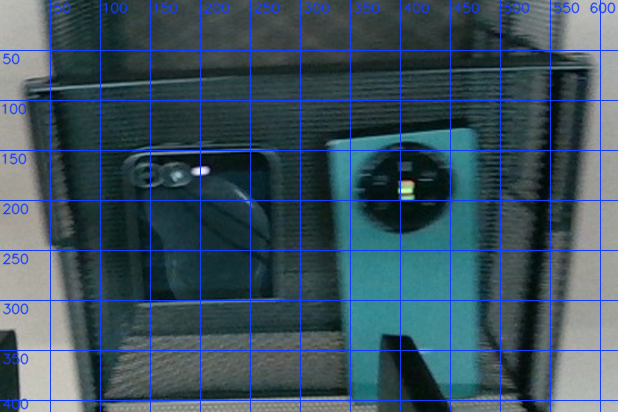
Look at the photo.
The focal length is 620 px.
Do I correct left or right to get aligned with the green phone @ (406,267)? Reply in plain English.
The side of the gripper that the green phone @ (406,267) is on is the right.
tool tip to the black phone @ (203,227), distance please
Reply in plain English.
The Euclidean distance from the gripper fingertips to the black phone @ (203,227) is 13.9 cm.
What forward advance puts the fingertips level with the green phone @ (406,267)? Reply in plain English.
For the fingertips to be even with the green phone @ (406,267), the arm must advance 13.3 cm.
